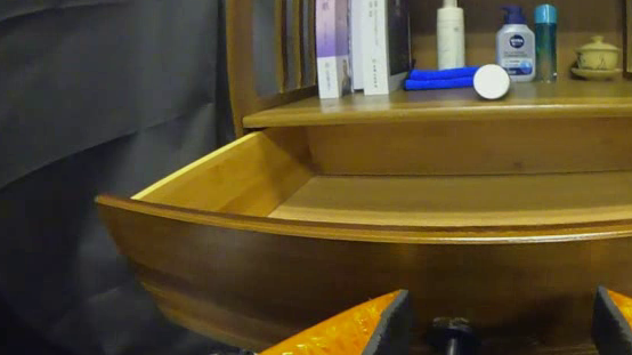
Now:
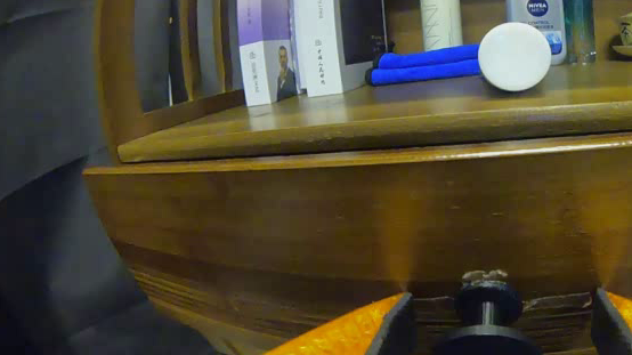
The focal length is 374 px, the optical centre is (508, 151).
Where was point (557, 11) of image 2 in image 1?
[530, 45]
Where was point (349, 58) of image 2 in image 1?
[392, 71]
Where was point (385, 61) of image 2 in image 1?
[414, 74]
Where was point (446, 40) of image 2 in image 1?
[454, 62]
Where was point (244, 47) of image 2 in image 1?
[321, 59]
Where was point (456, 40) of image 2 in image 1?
[460, 63]
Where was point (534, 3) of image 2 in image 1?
[514, 39]
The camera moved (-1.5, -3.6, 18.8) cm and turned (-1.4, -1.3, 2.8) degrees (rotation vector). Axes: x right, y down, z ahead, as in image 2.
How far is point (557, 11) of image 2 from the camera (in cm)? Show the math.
Match in image 1: (530, 45)
Lens distortion: too large to triangulate
Estimated depth ≈ 36.8 cm
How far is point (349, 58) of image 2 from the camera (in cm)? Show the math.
Match in image 1: (392, 71)
Lens distortion: too large to triangulate
Estimated depth ≈ 30.4 cm
